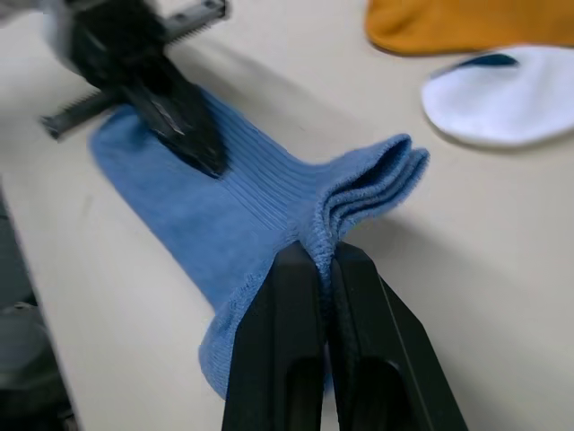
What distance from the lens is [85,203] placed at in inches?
8.08

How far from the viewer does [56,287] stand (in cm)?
17.7

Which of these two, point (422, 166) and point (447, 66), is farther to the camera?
point (447, 66)

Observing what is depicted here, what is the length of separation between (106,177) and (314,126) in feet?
0.419

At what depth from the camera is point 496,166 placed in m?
0.174

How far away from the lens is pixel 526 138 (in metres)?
0.171

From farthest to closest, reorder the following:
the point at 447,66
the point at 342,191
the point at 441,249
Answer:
the point at 447,66 > the point at 441,249 > the point at 342,191

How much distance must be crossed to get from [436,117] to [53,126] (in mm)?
215

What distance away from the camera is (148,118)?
0.609 ft

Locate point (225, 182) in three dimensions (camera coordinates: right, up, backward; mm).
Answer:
(-32, 16, -183)

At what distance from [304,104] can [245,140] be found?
2.04 inches

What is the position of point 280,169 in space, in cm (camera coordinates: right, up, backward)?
(-0.3, 2.2, -17.5)

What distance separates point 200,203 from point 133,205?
0.138 feet

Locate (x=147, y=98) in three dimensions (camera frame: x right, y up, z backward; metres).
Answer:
(-0.073, 0.061, -0.185)

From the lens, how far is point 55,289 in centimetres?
17.6

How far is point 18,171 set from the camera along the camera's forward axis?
0.227 metres

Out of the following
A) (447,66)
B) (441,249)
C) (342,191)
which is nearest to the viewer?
(342,191)

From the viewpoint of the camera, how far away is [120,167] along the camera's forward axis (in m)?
0.202

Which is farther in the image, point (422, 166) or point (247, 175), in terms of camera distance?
point (247, 175)

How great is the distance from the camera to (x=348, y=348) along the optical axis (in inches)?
2.43

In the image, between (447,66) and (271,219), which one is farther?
(447,66)

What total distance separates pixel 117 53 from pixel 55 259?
0.112m

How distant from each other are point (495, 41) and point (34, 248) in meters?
0.294
